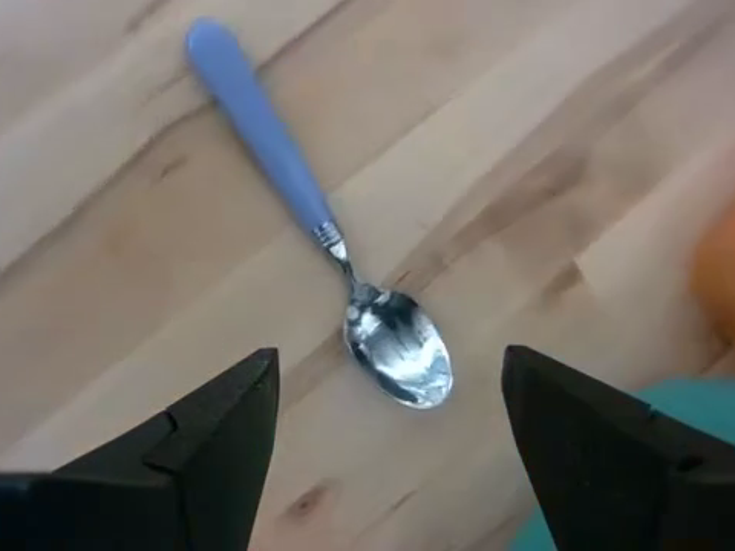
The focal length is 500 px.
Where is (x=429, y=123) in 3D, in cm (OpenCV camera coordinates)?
(2.5, -6.2, 20.2)

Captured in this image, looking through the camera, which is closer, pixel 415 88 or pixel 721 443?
pixel 721 443

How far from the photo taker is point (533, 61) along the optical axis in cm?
21.1

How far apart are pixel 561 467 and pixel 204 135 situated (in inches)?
6.30

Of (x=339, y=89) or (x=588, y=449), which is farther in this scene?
(x=339, y=89)

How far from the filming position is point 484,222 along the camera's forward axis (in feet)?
0.689

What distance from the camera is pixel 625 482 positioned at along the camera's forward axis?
6.8 centimetres

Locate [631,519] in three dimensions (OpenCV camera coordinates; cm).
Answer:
(3.5, 3.3, 6.7)

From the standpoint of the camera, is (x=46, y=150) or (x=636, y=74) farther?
(x=636, y=74)

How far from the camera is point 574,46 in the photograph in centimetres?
21.5

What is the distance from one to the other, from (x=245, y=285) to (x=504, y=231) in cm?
10.9

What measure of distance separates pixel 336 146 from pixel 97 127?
0.087 m

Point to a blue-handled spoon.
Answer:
[316,216]

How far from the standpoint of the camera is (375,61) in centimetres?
19.6

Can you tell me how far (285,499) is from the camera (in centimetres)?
19.7

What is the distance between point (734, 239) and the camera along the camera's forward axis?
0.692ft

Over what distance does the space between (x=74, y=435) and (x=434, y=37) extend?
0.207 meters

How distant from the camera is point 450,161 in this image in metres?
0.205
